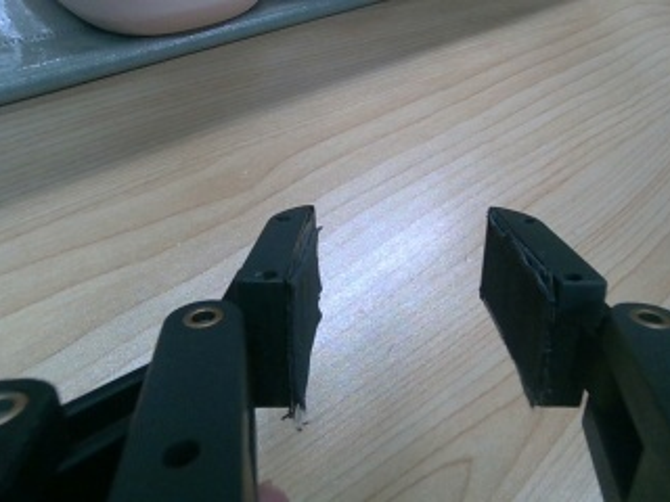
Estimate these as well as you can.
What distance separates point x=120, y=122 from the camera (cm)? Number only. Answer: 18.3
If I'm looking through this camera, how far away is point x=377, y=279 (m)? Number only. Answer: 0.165
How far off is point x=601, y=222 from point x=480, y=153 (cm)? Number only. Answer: 6.4
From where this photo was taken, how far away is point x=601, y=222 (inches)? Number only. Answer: 7.8
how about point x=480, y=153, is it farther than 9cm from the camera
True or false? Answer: true
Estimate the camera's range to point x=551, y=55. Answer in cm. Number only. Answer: 25.7
